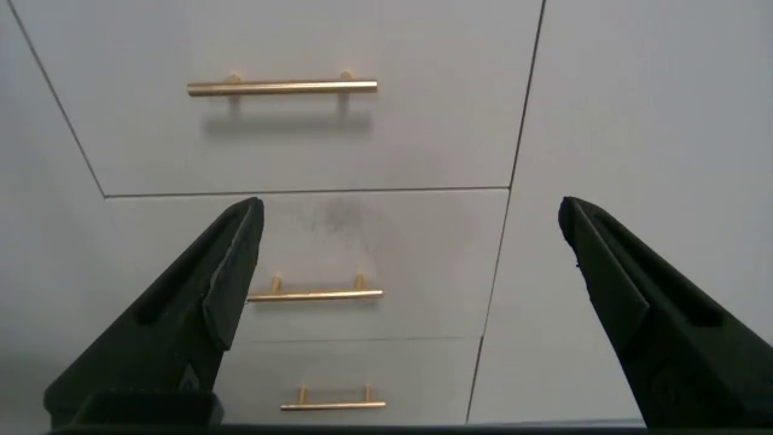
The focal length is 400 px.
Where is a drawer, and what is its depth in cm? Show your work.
Location: (423, 134)
Edges: (59, 97), (523, 97)
Apparent span = 523 - 59 = 464 px
Physical span ≈ 37.5 cm
Distance = focal length * physical span / apparent span = 400 * 37.5 / 464 = 32.3 cm
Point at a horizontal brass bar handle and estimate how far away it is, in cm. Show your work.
Location: (232, 88)
Edges: (187, 88), (376, 82)
Apparent span = sqrt((376 - 187)^2 + (88 - 82)^2) = 189 px
Physical span ≈ 14.1 cm
Distance = focal length * physical span / apparent span = 400 * 14.1 / 189 = 29.8 cm
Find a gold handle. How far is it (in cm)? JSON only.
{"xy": [368, 404], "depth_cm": 57.1}
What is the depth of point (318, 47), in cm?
30.0
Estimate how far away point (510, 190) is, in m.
0.391
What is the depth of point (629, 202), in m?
0.406
